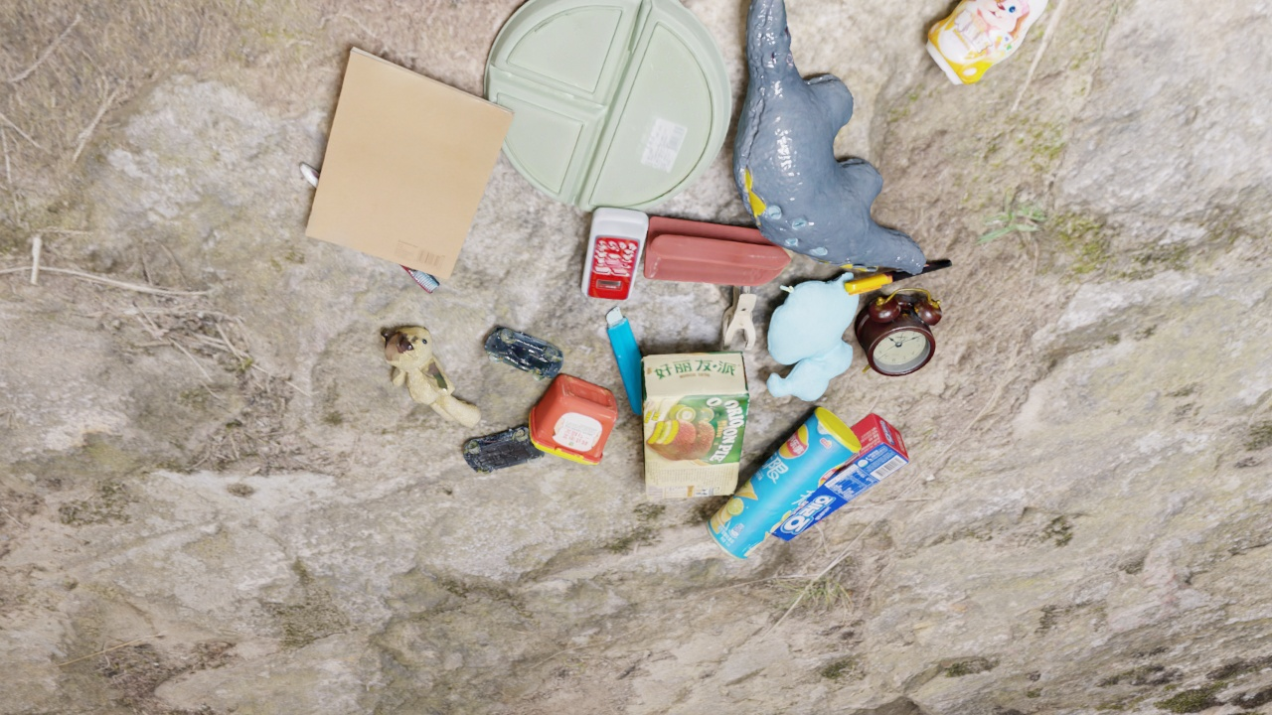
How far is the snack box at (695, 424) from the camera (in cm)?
106.0
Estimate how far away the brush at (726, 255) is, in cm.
92.2
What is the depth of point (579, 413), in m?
1.032
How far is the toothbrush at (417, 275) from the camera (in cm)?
93.1
